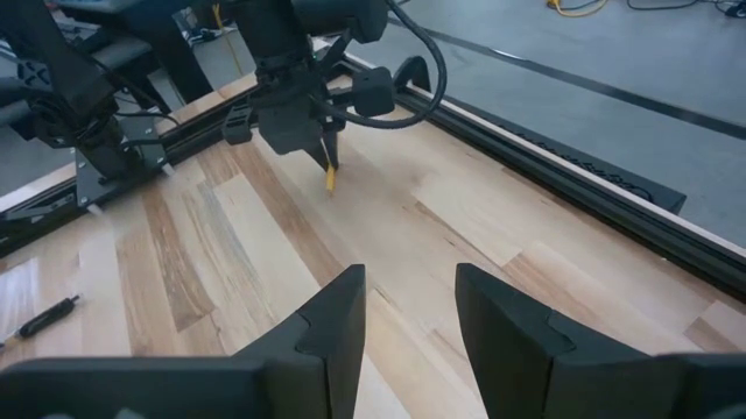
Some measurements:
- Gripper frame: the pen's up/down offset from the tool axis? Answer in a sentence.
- Jog 0.177 meters down.
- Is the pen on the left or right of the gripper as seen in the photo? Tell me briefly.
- Left, that's it.
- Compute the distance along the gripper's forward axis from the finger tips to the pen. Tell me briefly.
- The pen: 0.237 meters.
